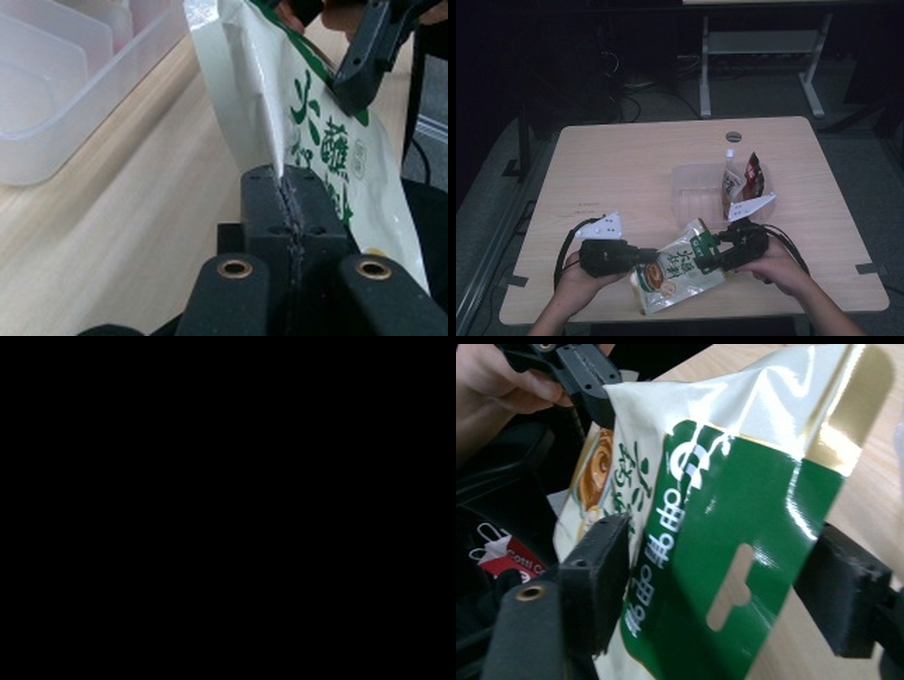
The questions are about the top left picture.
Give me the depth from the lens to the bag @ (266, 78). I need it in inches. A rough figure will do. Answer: Looks like 5 in.
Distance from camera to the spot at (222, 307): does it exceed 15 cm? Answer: No
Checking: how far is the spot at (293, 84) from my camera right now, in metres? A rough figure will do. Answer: The camera is 0.14 m from the spot at (293, 84).
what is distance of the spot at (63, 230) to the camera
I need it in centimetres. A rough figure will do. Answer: Its depth is about 22 cm.
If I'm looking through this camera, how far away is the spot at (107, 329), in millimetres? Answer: 61 mm from the camera.
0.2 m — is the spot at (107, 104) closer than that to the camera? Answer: No
